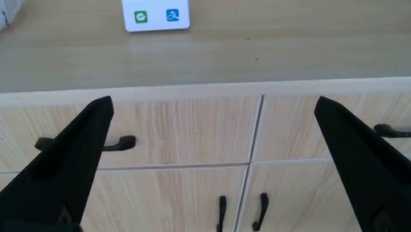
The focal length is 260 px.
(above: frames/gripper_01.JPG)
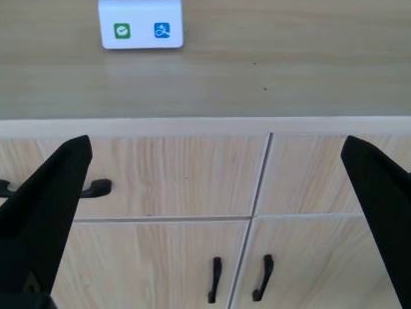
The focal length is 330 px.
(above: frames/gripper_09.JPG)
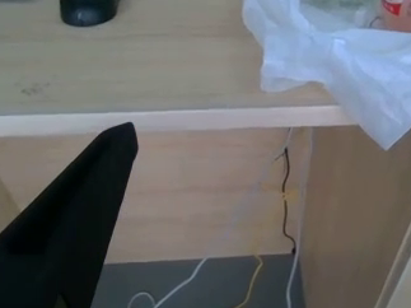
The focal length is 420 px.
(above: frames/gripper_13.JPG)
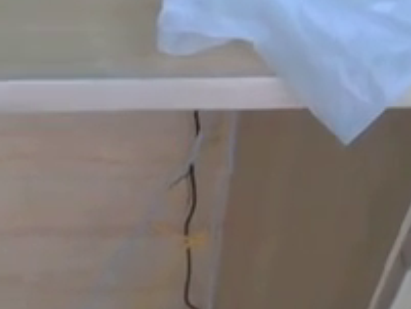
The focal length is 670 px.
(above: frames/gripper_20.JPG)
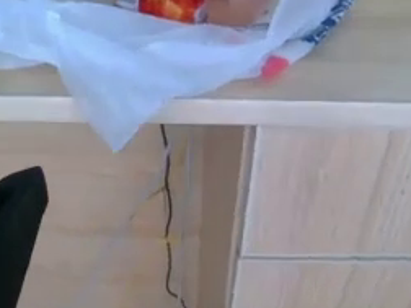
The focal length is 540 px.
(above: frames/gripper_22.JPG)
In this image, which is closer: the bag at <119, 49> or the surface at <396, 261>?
bag at <119, 49>
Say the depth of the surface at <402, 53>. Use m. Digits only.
0.389
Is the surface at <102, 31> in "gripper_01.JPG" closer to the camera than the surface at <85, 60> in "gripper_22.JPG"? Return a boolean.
False
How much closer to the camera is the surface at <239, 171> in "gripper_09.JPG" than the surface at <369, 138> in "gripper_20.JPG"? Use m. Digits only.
0.129
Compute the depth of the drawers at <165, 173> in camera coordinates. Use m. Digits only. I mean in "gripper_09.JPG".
0.333
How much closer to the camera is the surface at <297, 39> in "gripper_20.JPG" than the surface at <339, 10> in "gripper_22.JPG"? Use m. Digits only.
0.119
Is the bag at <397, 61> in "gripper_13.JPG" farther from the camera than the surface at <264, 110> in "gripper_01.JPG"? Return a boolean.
False
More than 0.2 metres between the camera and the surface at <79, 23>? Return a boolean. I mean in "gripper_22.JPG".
True
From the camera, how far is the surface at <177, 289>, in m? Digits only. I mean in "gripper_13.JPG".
1.167
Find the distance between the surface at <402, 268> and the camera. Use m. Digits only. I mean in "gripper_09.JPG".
0.093
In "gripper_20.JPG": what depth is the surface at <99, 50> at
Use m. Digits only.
0.323
